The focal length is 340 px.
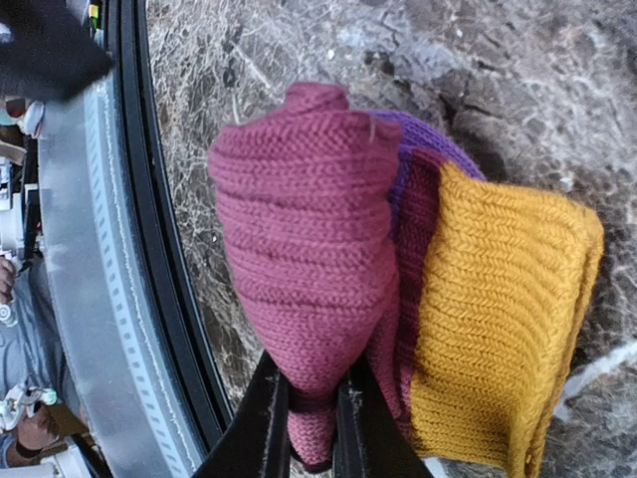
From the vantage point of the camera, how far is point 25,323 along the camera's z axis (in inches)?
26.48

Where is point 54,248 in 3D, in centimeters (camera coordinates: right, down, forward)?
(-37.4, 1.2, 40.6)

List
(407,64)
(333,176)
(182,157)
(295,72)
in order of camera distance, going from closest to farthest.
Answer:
(333,176)
(407,64)
(295,72)
(182,157)

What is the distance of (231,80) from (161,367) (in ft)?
0.547

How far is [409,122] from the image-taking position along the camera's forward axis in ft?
0.235

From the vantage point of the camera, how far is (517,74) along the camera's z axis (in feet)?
0.205

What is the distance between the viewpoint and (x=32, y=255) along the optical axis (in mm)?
675

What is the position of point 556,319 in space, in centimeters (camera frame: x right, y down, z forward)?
(4.5, 1.4, 5.0)

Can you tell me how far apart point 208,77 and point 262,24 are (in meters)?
0.036

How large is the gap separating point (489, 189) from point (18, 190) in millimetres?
997

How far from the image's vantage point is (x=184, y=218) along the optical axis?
15.3 cm

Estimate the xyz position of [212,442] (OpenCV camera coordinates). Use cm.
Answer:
(-5.5, 11.5, 16.6)

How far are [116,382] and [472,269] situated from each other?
31.4 cm

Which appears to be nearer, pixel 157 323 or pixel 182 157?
pixel 182 157

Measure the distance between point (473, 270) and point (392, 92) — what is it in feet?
0.166

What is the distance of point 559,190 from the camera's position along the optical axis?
60 mm

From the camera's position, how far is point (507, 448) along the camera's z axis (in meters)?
0.063

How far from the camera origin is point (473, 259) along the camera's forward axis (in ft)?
0.210

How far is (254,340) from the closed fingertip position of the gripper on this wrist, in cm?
5.5

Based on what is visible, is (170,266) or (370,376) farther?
(170,266)

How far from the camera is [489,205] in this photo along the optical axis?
0.060 metres

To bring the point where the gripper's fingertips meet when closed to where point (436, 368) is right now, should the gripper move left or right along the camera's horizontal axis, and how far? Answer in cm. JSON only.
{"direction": "right", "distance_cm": 2.8}

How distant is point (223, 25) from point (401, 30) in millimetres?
85

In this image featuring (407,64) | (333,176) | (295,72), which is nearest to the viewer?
(333,176)

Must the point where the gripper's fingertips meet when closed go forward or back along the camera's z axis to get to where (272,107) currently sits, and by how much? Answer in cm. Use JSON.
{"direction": "forward", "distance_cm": 3.0}

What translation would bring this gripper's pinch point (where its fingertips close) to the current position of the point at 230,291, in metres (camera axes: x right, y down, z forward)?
(-0.033, -0.009, 0.055)

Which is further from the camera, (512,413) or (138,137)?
(138,137)
